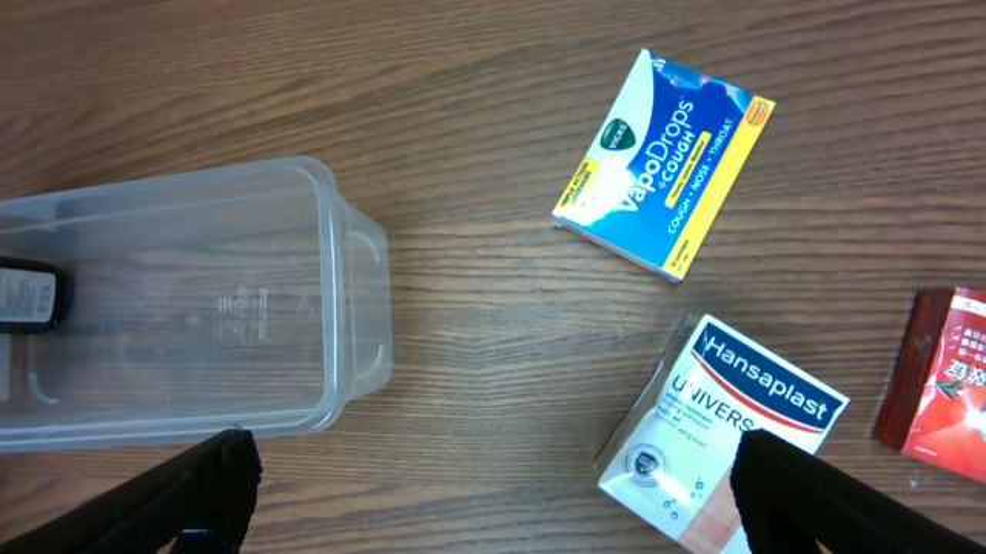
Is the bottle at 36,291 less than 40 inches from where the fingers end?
Yes
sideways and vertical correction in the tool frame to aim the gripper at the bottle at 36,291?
Left: 12.8 inches and down: 3.4 inches
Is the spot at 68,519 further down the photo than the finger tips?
Yes
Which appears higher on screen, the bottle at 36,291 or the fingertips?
The bottle at 36,291
